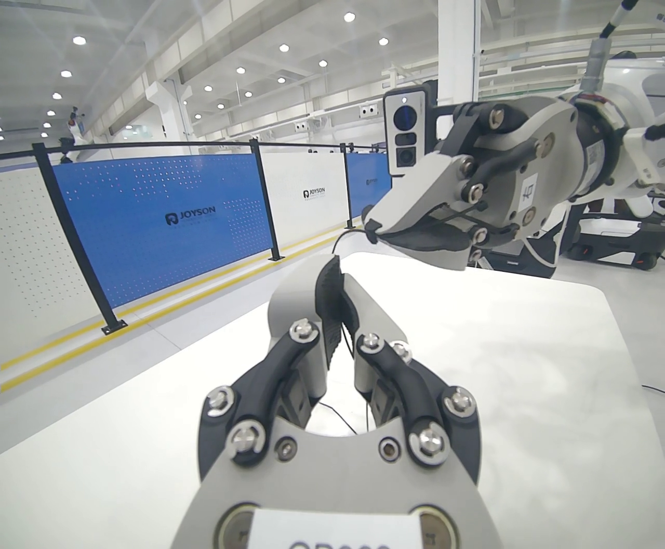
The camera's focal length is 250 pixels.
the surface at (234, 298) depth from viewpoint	189.9 centimeters
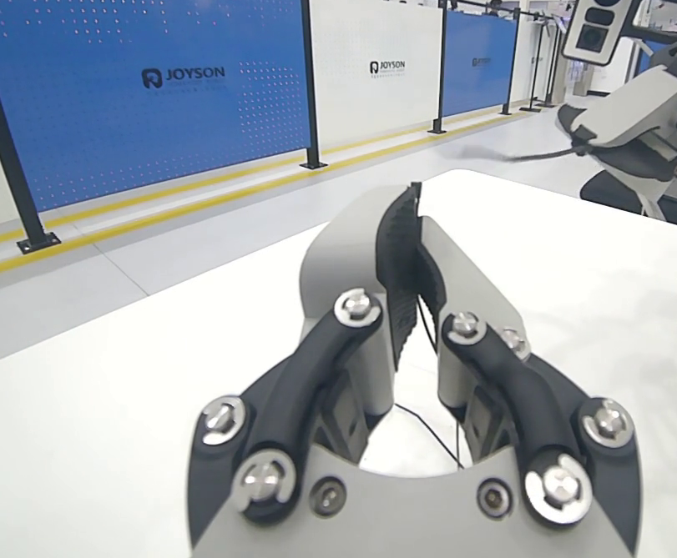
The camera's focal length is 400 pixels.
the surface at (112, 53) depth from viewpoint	164.2 centimeters
